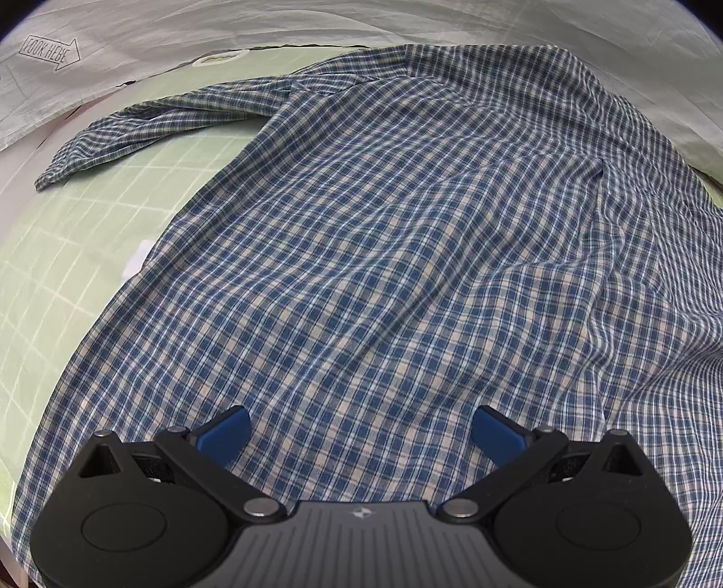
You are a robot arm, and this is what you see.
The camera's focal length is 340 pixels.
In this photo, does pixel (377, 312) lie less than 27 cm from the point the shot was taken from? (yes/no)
Yes.
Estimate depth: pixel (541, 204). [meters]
0.20 m.
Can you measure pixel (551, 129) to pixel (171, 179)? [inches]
Roughly 14 in.
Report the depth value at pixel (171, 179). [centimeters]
23 cm, roughly.
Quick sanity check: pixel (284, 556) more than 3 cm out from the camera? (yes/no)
Yes.
